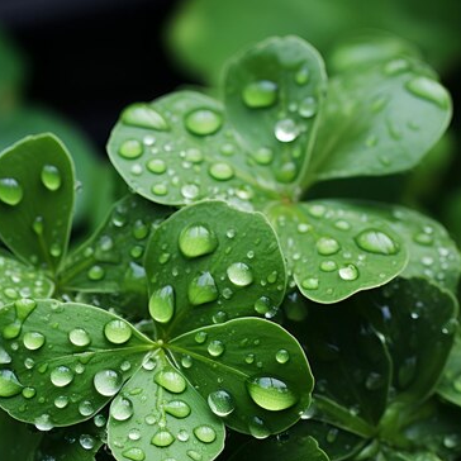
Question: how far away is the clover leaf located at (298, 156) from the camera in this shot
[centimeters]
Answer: Roughly 14.1 centimeters

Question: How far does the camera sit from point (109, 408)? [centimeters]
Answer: Roughly 12.5 centimeters

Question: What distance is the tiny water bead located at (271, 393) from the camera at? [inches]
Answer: Roughly 4.8 inches

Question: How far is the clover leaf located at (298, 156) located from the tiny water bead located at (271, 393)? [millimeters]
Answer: Roughly 30 millimeters

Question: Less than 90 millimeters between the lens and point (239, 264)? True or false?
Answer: False

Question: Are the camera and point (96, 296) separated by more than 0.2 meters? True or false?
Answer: False

